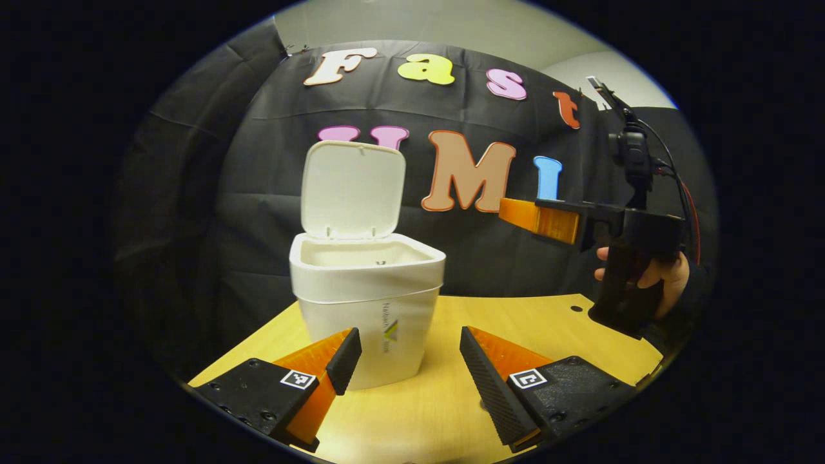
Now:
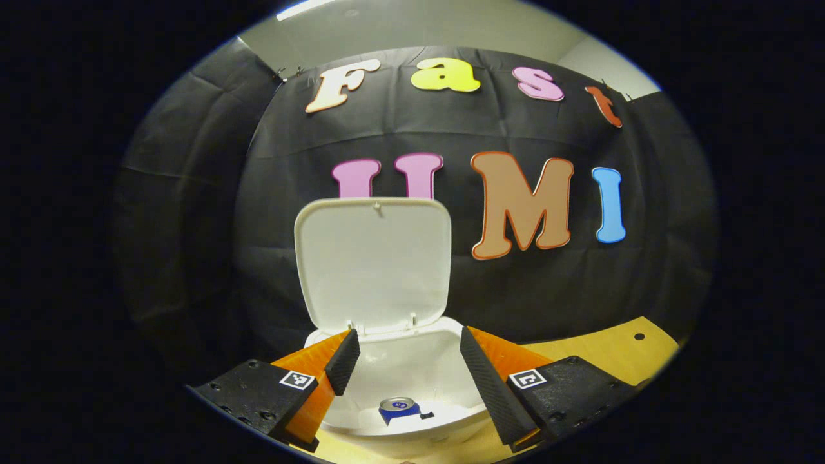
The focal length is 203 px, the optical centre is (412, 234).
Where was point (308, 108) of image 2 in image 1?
[306, 81]
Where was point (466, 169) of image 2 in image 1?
[425, 142]
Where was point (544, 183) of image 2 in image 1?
[486, 159]
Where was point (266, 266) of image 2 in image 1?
[245, 210]
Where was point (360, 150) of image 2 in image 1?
[344, 119]
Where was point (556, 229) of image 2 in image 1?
[493, 197]
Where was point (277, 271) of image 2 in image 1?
[255, 215]
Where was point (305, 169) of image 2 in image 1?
[295, 130]
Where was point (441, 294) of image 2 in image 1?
[394, 218]
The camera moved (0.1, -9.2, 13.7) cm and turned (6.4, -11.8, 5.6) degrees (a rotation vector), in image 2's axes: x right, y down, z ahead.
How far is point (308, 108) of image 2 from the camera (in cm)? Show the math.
Match in image 1: (306, 81)
Lens distortion: too large to triangulate
Estimated depth ~ 53.7 cm
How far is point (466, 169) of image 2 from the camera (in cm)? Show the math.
Match in image 1: (425, 142)
Lens distortion: too large to triangulate
Estimated depth ~ 46.9 cm
